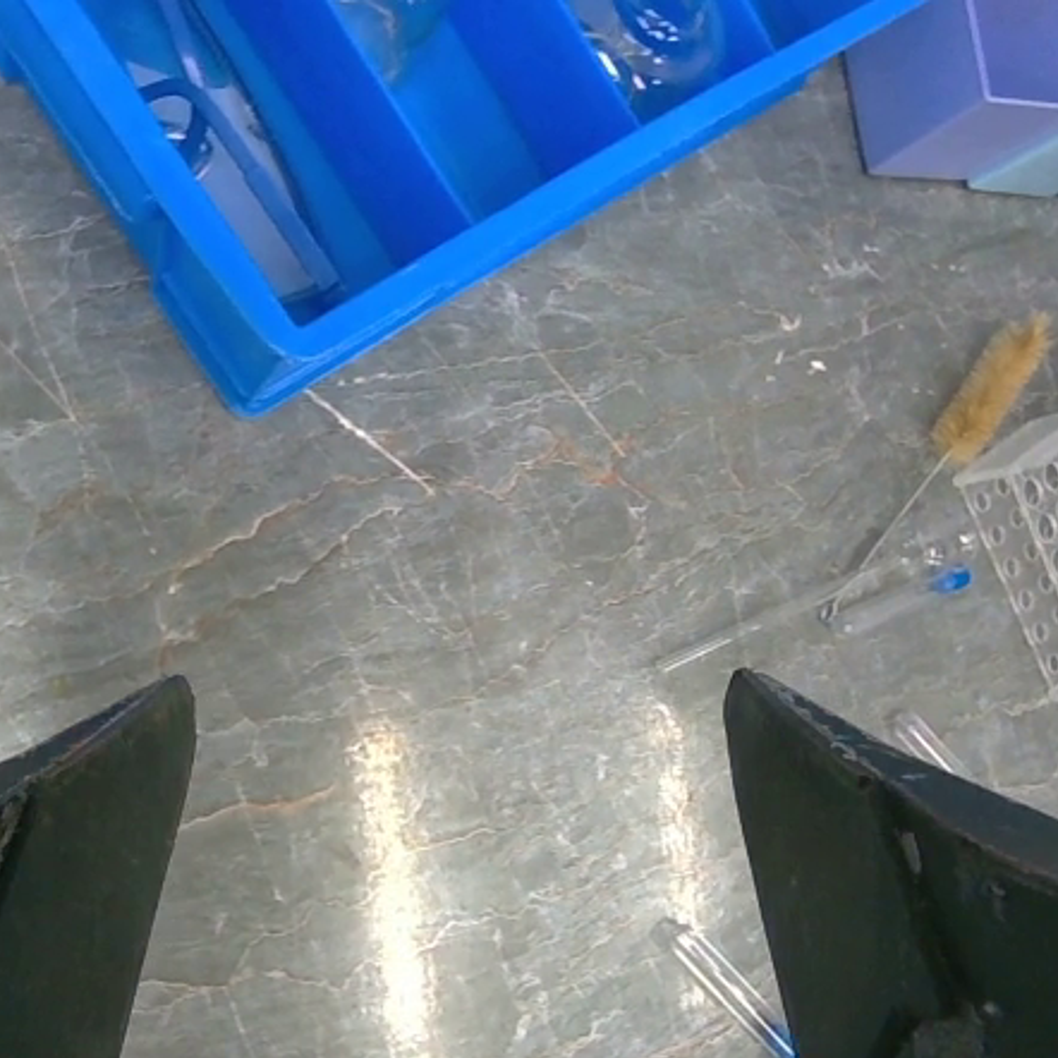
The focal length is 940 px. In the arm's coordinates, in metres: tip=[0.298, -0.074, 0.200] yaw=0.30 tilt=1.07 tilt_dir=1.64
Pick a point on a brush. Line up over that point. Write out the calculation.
Brush: at (1016, 353)
Where the gripper would land: (250, 705)
Error right in the image ≈ 0.370 m
Error up in the image ≈ 0.173 m
Image right, in the arm's axes = (cos(yaw), sin(yaw)) = (cos(0.30), sin(0.30)) = (0.955, 0.296)
Image up, in the arm's axes = (-sin(yaw), cos(yaw)) = (-0.296, 0.955)
Move = error right × image right + error up × image up = 0.370 × (0.955, 0.296) + 0.173 × (-0.296, 0.955) = (0.302, 0.275) m
Goal = tip + move = (0.298, -0.074) + (0.302, 0.275) = (0.600, 0.201) m
Distance to move = √(0.302² + 0.275²) = 0.408 m
Lined up already (within 0.02 m)? 0.408 ≥ 0.02, so no
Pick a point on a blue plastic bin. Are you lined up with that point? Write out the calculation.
Blue plastic bin: at (432, 178)
Where the gripper would land: (250, 705)
Error right in the image ≈ 0.042 m
Error up in the image ≈ 0.169 m
Image right, in the arm's axes = (cos(yaw), sin(yaw)) = (cos(0.30), sin(0.30)) = (0.955, 0.296)
Image up, in the arm's axes = (-sin(yaw), cos(yaw)) = (-0.296, 0.955)
Move = error right × image right + error up × image up = 0.042 × (0.955, 0.296) + 0.169 × (-0.296, 0.955) = (-0.010, 0.174) m
Goal = tip + move = (0.298, -0.074) + (-0.010, 0.174) = (0.288, 0.100) m
Distance to move = √((-0.010)² + 0.174²) = 0.174 m
Lined up (within 0.02 m)? 0.174 ≥ 0.02, so no
